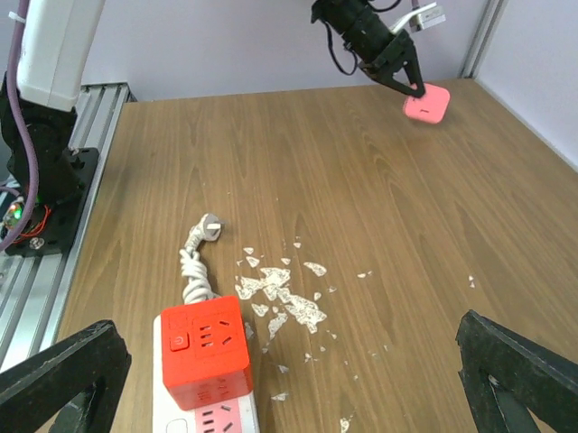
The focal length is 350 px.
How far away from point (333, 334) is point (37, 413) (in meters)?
0.313

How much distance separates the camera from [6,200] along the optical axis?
47.2 cm

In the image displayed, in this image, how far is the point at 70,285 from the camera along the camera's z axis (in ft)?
1.261

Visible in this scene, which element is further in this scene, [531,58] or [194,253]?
[531,58]

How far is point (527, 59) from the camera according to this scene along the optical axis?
0.622 m

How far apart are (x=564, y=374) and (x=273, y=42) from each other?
703 millimetres

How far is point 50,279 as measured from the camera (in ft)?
1.277

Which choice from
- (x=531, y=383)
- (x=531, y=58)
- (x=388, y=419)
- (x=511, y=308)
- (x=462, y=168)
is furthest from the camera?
(x=531, y=58)

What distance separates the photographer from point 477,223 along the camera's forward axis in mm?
455

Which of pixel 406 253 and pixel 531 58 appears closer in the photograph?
pixel 406 253

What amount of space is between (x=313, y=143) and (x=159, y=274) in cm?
31.1

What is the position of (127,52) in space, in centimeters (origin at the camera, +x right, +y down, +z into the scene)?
(-29.9, -30.3, 64.2)

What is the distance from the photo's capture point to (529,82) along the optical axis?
62.5 cm

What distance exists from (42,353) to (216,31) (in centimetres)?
67.7

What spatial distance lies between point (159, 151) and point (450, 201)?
1.433 ft

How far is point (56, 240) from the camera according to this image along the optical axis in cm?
41.5

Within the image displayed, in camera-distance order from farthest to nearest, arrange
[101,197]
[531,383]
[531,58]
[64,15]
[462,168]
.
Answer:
[531,58]
[462,168]
[101,197]
[64,15]
[531,383]

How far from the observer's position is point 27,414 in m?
0.060

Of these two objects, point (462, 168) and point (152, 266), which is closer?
point (152, 266)

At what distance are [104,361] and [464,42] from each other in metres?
0.856

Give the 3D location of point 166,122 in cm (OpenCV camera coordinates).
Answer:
(-21.3, -16.4, 60.5)

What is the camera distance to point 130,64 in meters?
0.659

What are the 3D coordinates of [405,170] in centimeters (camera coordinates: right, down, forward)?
(17.0, -7.0, 52.5)
